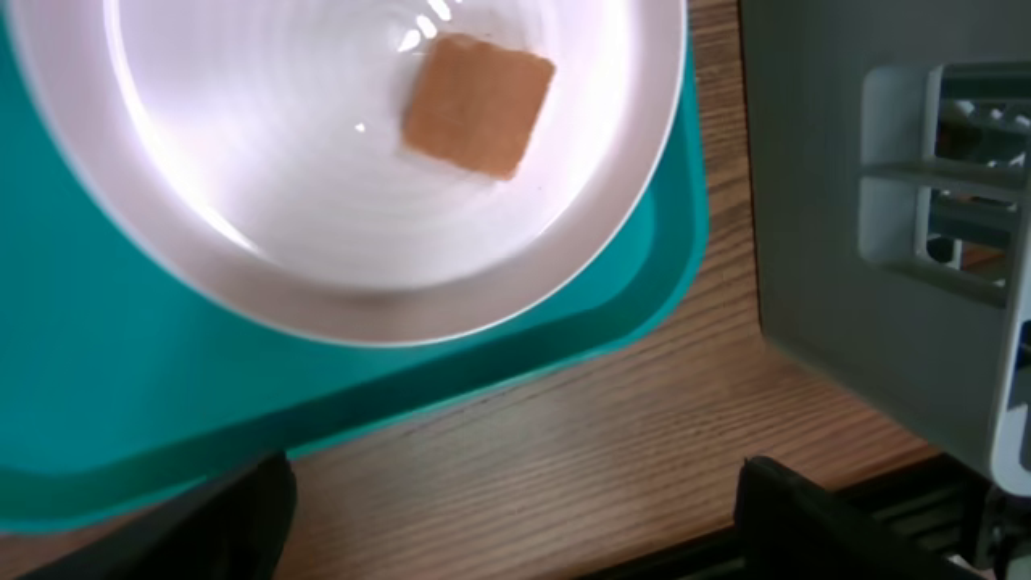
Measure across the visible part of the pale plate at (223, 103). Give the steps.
Physical span ≈ 17.3 cm
Edge pixels: (76, 172), (651, 172)
Apparent span = 651 - 76 = 575 px
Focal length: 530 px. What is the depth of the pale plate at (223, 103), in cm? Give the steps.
Distance from the camera = focal length * physical span / apparent span = 530 * 17.3 / 575 = 15.9 cm
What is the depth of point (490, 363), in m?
0.21
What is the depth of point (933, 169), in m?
0.14
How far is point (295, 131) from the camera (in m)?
0.17
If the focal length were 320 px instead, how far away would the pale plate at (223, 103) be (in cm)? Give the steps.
Distance from the camera = focal length * physical span / apparent span = 320 * 17.3 / 575 = 9.6 cm
